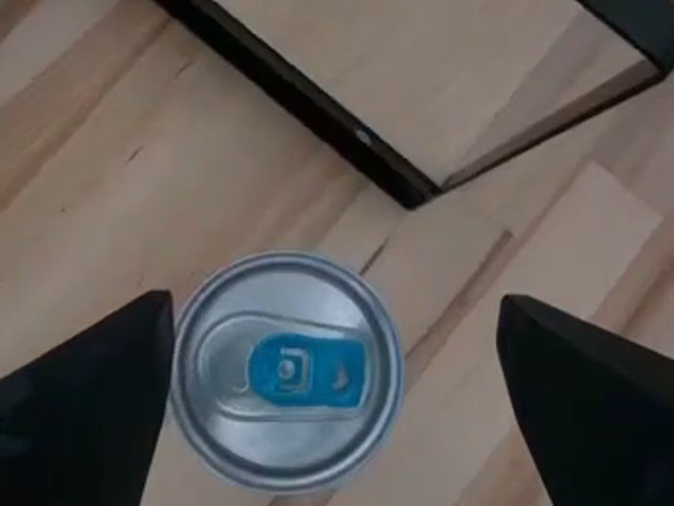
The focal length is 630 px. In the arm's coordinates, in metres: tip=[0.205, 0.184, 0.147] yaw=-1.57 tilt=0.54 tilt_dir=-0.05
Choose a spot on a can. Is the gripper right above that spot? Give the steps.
Can: at (288, 358)
Going straight down, the gripper lands at: (341, 332)
Gap right in the image ≈ -0.012 m
Gap up in the image ≈ -0.005 m
Image right, in the arm's axes = (cos(yaw), sin(yaw)) = (cos(-1.57), sin(-1.57)) = (0.001, -1.000)
Image up, in the arm's axes = (-sin(yaw), cos(yaw)) = (1.000, 0.001)
Move = gap right × image right + gap up × image up = -0.012 × (0.001, -1.000) + (-0.005) × (1.000, 0.001) = (-0.005, 0.012) m
New position = tip + move = (0.205, 0.184) + (-0.005, 0.012) = (0.200, 0.196) m
Distance to move = √((-0.005)² + 0.012²) = 0.013 m
Lined up (within 0.02 m)? 0.013 < 0.02, so yes
